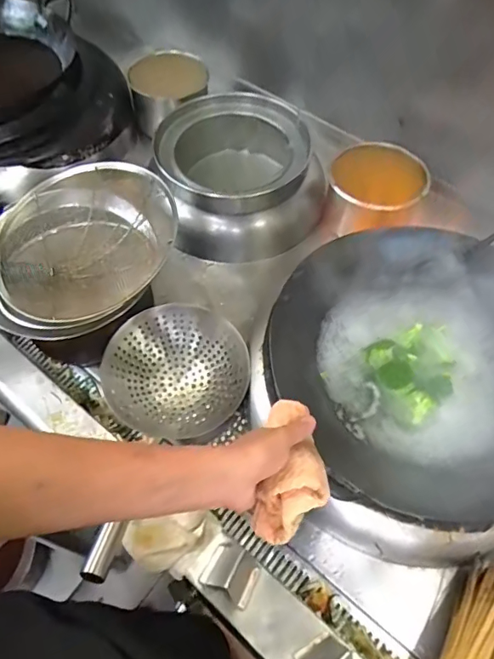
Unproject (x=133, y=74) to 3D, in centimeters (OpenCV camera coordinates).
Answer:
(-25.4, -57.1, 108.8)

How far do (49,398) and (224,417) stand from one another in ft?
0.95

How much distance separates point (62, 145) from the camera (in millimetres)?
983

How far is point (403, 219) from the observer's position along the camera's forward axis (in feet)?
2.89

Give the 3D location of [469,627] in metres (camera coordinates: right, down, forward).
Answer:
(0.276, 0.369, 0.598)

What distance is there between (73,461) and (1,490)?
54mm

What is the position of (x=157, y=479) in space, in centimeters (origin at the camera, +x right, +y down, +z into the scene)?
(-7.7, 13.0, 41.8)

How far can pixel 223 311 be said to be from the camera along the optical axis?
2.962 ft

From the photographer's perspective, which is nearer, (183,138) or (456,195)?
(456,195)

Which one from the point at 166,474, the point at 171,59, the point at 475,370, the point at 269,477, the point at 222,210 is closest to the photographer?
the point at 166,474

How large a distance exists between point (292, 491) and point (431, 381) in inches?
12.51

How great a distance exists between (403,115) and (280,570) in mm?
832

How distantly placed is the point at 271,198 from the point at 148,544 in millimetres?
623

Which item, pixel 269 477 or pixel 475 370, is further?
pixel 475 370

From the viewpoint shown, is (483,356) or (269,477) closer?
(269,477)

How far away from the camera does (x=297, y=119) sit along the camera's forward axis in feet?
3.03

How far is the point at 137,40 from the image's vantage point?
1271 millimetres

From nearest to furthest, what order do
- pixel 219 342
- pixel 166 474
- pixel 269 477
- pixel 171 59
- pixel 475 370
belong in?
1. pixel 166 474
2. pixel 269 477
3. pixel 475 370
4. pixel 219 342
5. pixel 171 59

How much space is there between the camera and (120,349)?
2.595ft

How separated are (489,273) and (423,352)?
0.523ft

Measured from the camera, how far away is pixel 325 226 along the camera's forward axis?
3.269 ft

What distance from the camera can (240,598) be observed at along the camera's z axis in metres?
0.62

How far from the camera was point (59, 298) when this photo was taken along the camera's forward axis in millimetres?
746
